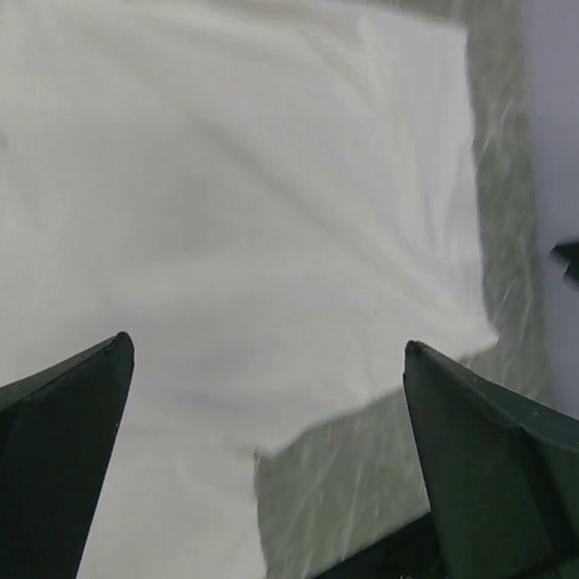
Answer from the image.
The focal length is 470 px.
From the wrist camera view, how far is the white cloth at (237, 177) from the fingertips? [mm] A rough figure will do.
Roughly 303mm
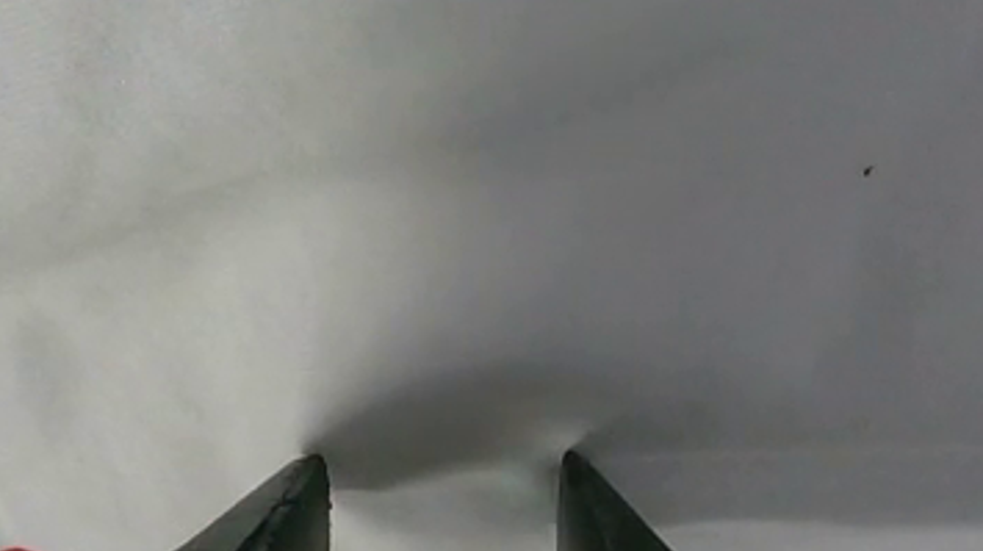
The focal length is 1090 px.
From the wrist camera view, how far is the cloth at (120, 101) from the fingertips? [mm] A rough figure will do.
Roughly 64mm
